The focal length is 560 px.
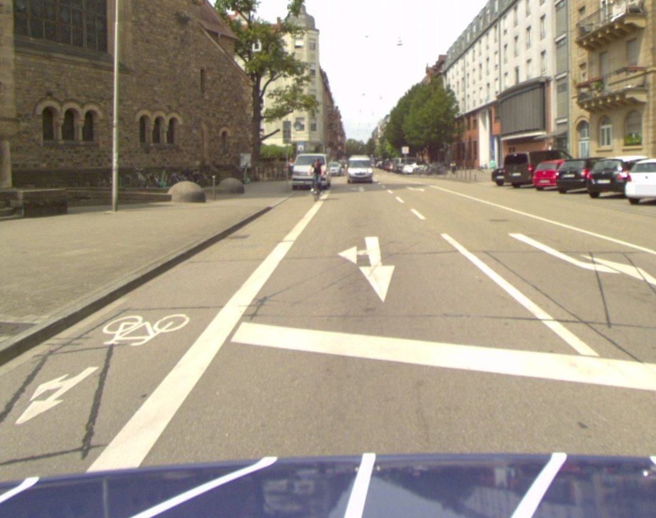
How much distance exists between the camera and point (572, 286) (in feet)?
23.2

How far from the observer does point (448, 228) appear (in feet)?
42.6

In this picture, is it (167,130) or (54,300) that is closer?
(54,300)

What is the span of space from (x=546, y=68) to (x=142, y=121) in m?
30.4

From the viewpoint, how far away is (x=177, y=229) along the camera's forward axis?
43.4ft

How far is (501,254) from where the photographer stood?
9478 millimetres

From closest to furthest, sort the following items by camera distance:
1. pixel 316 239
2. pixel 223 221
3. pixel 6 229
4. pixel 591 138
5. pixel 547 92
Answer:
pixel 316 239
pixel 6 229
pixel 223 221
pixel 591 138
pixel 547 92

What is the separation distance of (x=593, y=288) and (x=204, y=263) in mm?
6151

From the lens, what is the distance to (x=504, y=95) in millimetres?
48866

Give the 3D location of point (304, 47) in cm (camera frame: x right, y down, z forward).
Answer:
(-288, -2746, 7007)

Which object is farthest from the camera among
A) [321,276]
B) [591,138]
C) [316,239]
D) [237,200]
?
[591,138]

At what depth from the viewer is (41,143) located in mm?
23781

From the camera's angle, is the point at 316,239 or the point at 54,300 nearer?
the point at 54,300

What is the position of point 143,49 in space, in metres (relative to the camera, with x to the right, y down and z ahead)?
(-9.19, -10.63, 27.80)

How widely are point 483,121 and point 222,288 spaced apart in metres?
62.1

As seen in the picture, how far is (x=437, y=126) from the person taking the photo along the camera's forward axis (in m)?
65.7

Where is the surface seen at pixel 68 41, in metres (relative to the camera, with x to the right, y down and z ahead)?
(-11.60, -9.90, 25.15)

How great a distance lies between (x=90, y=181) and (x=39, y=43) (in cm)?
619

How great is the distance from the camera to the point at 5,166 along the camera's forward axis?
601 inches

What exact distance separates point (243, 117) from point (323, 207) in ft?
65.8

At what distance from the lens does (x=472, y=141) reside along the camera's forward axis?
68.7 meters

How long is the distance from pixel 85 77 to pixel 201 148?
8.30m

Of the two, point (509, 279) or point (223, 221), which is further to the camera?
point (223, 221)
